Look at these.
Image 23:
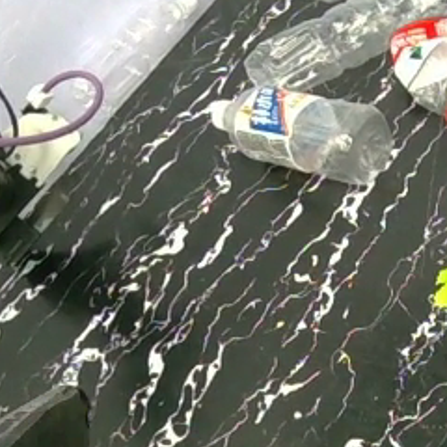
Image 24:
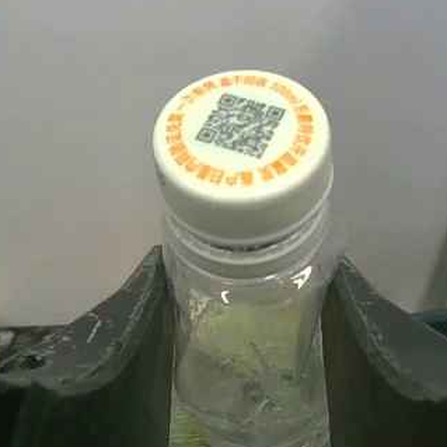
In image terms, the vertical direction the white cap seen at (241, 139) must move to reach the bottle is down.
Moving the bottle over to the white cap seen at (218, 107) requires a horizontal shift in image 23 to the left.
